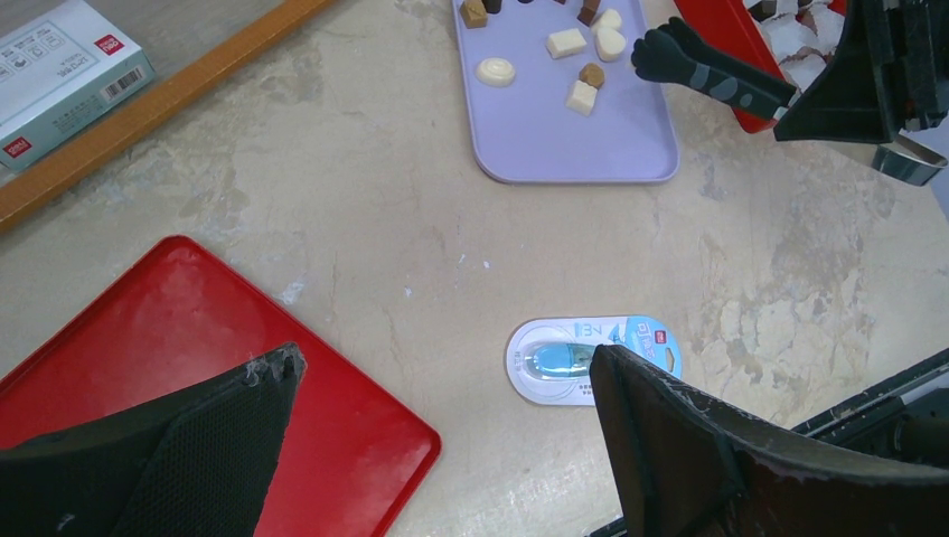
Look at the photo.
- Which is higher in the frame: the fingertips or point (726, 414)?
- The fingertips are higher in the frame.
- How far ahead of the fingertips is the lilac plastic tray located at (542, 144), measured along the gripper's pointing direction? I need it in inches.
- I'd say 12.4 inches.
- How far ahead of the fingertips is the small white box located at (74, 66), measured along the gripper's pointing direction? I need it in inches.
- I'd say 8.9 inches.
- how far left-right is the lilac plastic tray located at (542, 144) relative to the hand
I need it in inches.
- Maybe 2.6 inches right.
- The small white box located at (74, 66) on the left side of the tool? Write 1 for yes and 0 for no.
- 1
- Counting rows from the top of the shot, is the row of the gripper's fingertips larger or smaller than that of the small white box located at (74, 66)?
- The row number is larger for the gripper's fingertips.
